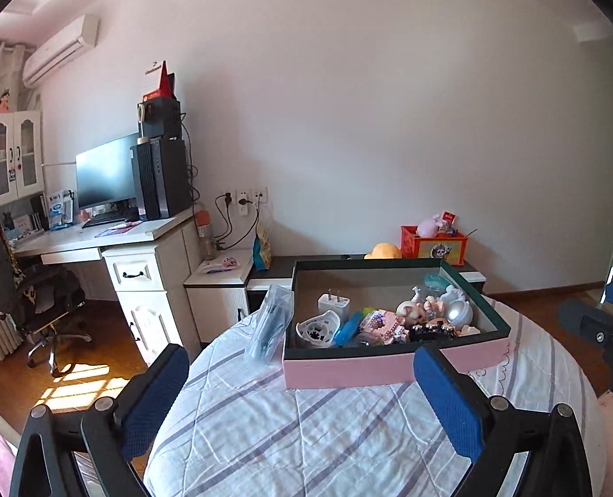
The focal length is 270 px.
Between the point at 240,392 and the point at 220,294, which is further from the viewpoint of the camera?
the point at 220,294

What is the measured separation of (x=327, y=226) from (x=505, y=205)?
3.869ft

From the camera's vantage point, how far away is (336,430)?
21.6 cm

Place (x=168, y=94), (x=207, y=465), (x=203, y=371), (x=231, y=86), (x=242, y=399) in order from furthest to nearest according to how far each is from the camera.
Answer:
(x=231, y=86) → (x=168, y=94) → (x=203, y=371) → (x=242, y=399) → (x=207, y=465)

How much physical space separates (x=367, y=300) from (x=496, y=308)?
0.786 ft

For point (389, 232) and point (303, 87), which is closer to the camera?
point (303, 87)

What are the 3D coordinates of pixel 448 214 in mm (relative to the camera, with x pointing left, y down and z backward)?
(-816, -207, -1407)

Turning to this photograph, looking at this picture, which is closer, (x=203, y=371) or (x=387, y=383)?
(x=387, y=383)

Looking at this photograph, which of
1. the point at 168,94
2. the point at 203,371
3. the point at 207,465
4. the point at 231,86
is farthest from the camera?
the point at 231,86

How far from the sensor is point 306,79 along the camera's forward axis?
3.976 feet

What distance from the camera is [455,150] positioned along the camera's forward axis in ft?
4.292

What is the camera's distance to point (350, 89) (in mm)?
1227

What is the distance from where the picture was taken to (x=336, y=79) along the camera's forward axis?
1212mm

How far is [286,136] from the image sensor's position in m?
1.308

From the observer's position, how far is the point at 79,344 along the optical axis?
123.8 centimetres

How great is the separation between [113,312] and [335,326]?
1996 millimetres

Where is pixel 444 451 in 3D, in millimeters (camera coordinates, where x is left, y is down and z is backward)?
(-130, 184, -174)

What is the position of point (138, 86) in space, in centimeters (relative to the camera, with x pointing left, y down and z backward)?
(99.0, -100.1, -118.3)

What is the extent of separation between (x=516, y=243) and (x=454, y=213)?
0.602 m

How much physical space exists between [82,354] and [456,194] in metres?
2.462

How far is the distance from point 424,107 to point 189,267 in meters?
1.480

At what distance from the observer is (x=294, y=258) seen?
146.2 centimetres

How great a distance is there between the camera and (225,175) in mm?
1365
